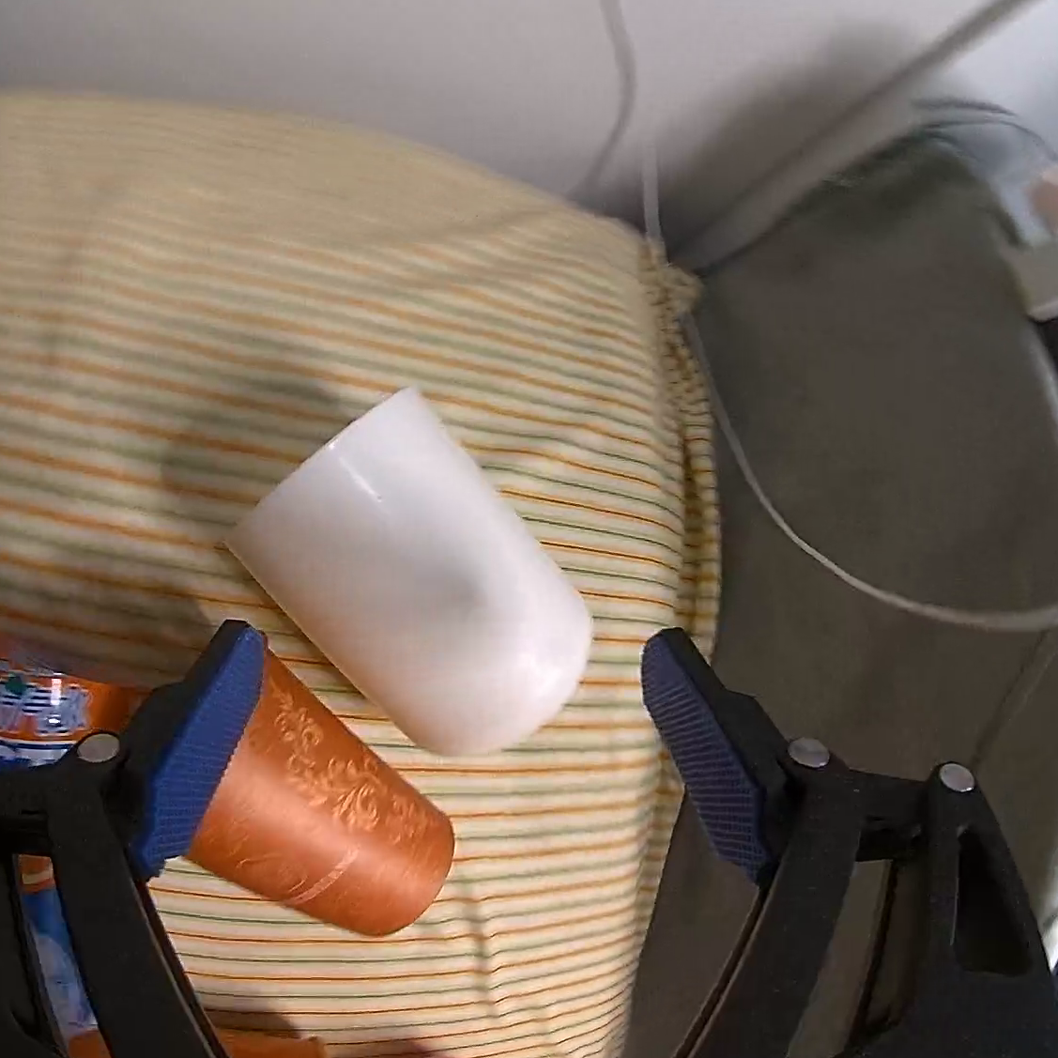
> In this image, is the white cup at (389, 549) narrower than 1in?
Nope.
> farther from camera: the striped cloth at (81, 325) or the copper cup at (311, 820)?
The striped cloth.
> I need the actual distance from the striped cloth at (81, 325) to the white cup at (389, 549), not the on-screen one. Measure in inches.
5.7in.
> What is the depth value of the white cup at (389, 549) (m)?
0.131m.
